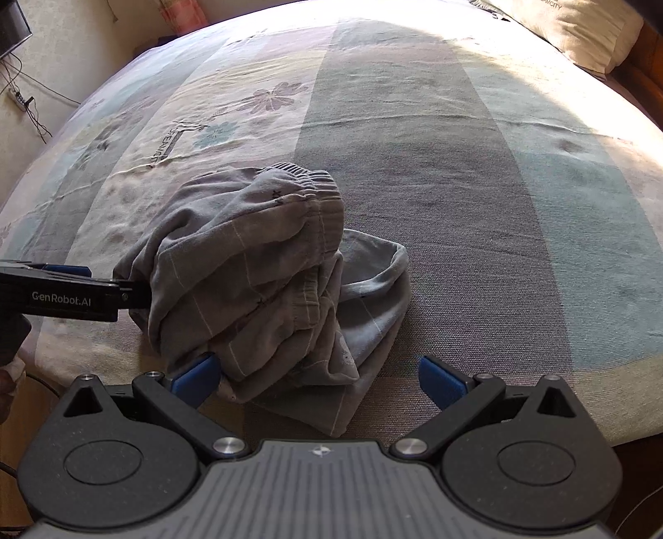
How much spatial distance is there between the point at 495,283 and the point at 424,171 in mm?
130

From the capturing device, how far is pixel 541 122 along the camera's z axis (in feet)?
0.926

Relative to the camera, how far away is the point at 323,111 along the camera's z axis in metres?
0.356

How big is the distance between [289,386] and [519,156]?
0.318m

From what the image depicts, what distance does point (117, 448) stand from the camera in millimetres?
48

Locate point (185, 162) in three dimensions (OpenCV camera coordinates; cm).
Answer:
(-18.5, -16.7, 36.8)

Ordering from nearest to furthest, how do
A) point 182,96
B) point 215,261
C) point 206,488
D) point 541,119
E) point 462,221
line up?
point 206,488 → point 215,261 → point 462,221 → point 541,119 → point 182,96

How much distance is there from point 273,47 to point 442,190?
1.953ft

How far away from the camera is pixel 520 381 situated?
0.563ft

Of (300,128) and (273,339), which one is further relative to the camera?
(300,128)

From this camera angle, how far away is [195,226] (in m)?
0.148

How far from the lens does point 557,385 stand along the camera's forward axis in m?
0.069

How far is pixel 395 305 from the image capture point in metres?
0.195

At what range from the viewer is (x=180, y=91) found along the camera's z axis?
1.718 ft

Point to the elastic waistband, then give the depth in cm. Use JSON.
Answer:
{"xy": [308, 182], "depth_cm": 14.7}

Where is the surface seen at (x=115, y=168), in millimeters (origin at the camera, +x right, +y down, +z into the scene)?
(-351, -199, 414)

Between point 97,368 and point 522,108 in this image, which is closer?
point 97,368

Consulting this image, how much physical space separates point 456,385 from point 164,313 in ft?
0.439

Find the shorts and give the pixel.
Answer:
[306, 356]
